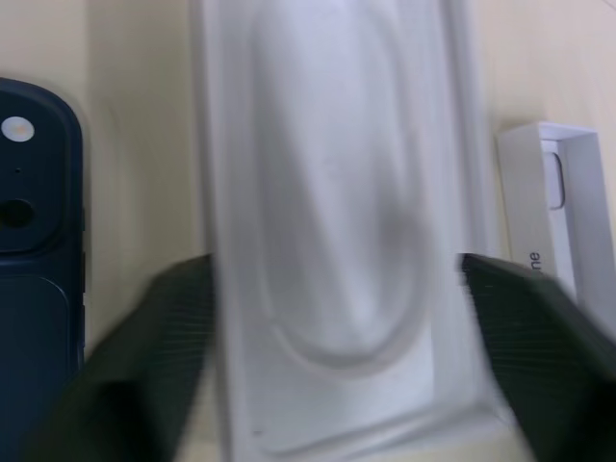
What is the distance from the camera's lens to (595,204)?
250mm

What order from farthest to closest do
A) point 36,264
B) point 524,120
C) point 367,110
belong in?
1. point 524,120
2. point 367,110
3. point 36,264

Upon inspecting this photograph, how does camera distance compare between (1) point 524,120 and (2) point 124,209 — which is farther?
(1) point 524,120

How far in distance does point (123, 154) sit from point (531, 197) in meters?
0.206

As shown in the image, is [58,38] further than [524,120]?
No

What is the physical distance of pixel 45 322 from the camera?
0.095 meters

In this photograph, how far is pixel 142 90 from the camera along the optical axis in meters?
0.111

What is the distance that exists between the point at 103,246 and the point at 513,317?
4.07 inches

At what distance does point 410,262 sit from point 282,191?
0.174 feet

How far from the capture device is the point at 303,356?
0.351 ft

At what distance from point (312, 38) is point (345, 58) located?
0.013 meters

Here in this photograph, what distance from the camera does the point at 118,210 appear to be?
107 mm

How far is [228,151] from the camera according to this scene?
108 mm

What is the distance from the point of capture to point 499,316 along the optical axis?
8.1cm

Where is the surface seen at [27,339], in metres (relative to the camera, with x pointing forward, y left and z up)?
(0.093, 0.070, -0.026)

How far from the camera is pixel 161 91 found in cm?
11.3

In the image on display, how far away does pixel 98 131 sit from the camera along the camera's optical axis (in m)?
0.106

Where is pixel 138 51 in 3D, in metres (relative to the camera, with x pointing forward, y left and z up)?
(0.111, 0.050, 0.054)

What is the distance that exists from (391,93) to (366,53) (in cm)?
1.6

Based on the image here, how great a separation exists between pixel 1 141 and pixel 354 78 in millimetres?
102

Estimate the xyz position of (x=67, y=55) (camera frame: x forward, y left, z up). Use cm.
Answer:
(10.2, 6.6, 4.8)

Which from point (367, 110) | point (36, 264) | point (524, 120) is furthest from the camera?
point (524, 120)
